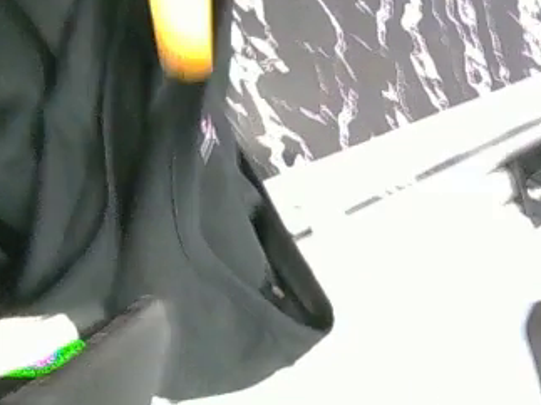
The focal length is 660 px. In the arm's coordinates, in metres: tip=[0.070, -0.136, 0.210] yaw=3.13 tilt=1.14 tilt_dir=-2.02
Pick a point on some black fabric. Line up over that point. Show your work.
Black fabric: at (25, 169)
Spot straight below the gripper: (63, 296)
Error right in the picture ≈ -0.019 m
Error up in the picture ≈ 0.055 m
Picture right, in the arm's axes = (cos(yaw), sin(yaw)) = (cos(3.13), sin(3.13)) = (-1.000, 0.012)
Picture up, in the arm's axes = (-sin(yaw), cos(yaw)) = (-0.012, -1.000)
Move = error right · picture right + error up · picture up = -0.019 · (-1.000, 0.012) + 0.055 · (-0.012, -1.000) = (0.018, -0.055) m
Target = tip + move = (0.070, -0.136) + (0.018, -0.055) = (0.088, -0.191) m
Length of the move = √(0.018² + (-0.055)²) = 0.058 m
Lined up already (within 0.02 m)? 0.058 ≥ 0.02, so no
